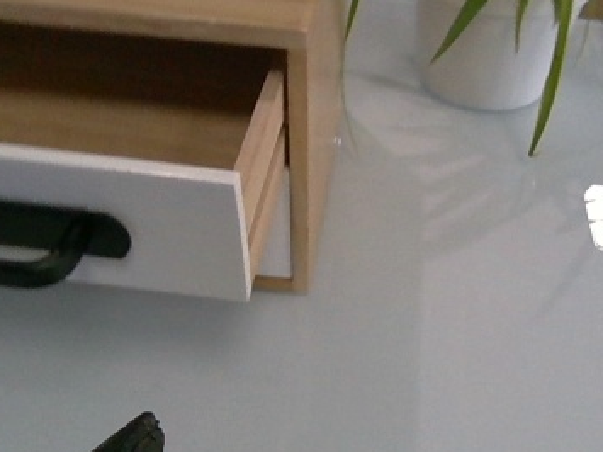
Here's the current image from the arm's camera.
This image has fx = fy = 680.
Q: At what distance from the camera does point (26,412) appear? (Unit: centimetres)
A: 43.8 cm.
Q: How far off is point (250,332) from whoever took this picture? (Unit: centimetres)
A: 48.0 cm.
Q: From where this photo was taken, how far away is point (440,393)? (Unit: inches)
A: 17.5 in.
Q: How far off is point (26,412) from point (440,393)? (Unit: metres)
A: 0.266 m.
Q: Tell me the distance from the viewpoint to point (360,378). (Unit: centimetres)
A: 45.3 cm.
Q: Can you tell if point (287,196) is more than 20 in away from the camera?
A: No.
